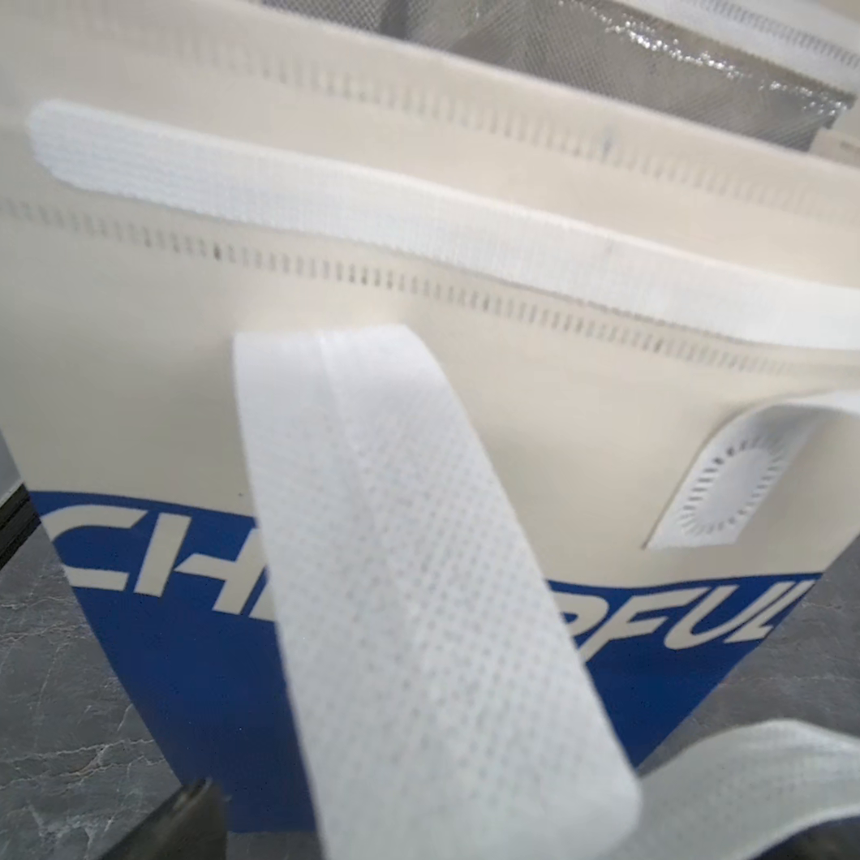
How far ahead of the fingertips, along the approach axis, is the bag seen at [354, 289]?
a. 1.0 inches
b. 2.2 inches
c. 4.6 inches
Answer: a
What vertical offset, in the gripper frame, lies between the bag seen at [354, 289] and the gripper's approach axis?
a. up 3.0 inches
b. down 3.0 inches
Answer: a
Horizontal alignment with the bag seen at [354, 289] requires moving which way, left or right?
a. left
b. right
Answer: a
